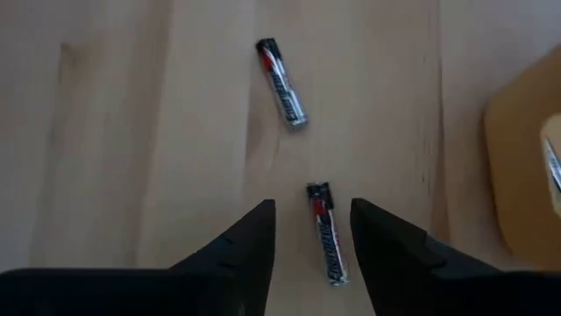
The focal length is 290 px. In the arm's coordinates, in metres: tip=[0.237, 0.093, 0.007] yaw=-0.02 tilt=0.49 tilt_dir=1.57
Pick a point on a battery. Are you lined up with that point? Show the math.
Battery: pixel (291, 109)
Where the gripper would land: (307, 207)
Offset right in the picture ~ -0.007 m
Offset up in the picture ~ 0.043 m
Picture right, in the arm's axes = (cos(yaw), sin(yaw)) = (cos(-0.02), sin(-0.02)) = (1.000, -0.020)
Picture up, in the arm's axes = (-sin(yaw), cos(yaw)) = (0.020, 1.000)
Move = offset right * picture right + offset up * picture up = -0.007 * (1.000, -0.020) + 0.043 * (0.020, 1.000) = (-0.006, 0.043) m
Target = tip + move = (0.237, 0.093) + (-0.006, 0.043) = (0.231, 0.136) m
Length of the move = sqrt((-0.006)**2 + 0.043**2) = 0.043 m
Lined up (within 0.02 m)? 0.043 >= 0.02, so no
